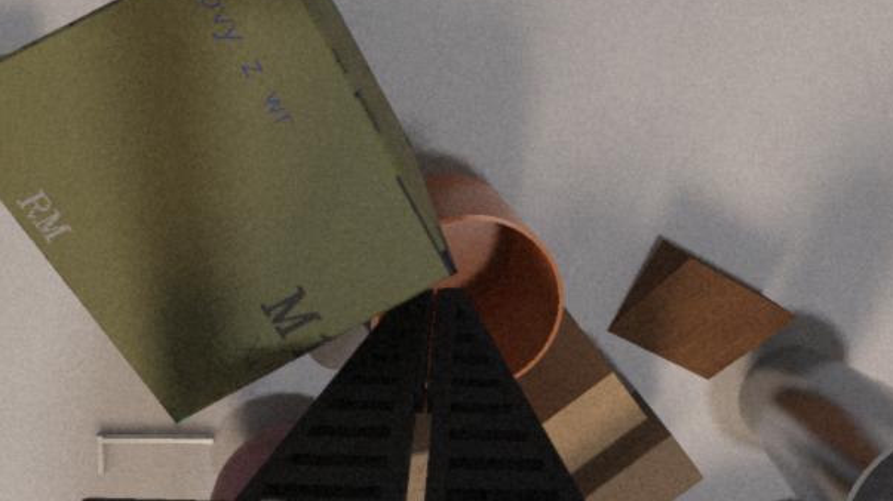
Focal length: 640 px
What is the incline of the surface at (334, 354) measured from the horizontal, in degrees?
0°
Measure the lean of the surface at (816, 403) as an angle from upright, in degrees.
7°
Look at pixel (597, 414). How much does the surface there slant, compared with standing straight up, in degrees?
90°
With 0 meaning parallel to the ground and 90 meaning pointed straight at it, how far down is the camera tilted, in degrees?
71°
